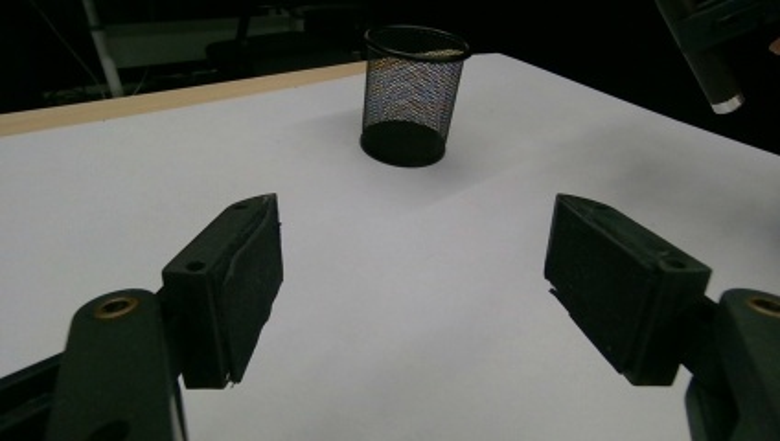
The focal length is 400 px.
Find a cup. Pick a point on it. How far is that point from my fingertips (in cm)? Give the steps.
Where the fingertips would meet: pixel (425, 227), depth ≈ 11.2 cm
Cup: pixel (405, 101), depth ≈ 32.4 cm
Ahead = object depth − fingertip depth = 32.4 − 11.2 = 21.2 cm
Right of the fingertips ≈ 0.3 cm
Down from the fingertips ≈ -9.8 cm
Total distance = √(ahead² + right² + down²) = √(21.2² + 0.3² + (-9.8)²) = 23.4 cm
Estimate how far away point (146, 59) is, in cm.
144.8
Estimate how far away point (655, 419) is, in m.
0.199
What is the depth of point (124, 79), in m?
1.659
